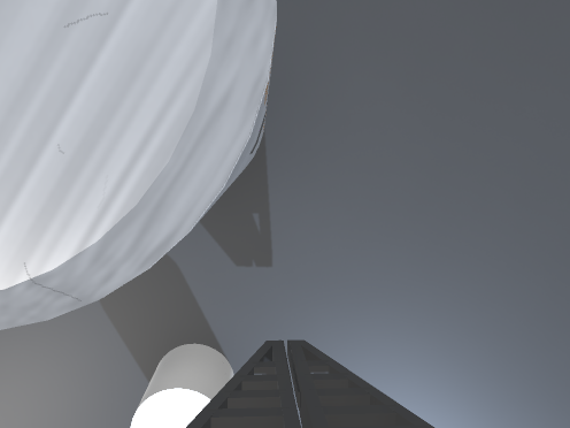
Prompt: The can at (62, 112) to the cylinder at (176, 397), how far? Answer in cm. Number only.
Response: 12.8

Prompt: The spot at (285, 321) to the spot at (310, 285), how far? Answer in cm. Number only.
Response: 1.6

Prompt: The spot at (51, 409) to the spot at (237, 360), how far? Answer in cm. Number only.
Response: 7.4

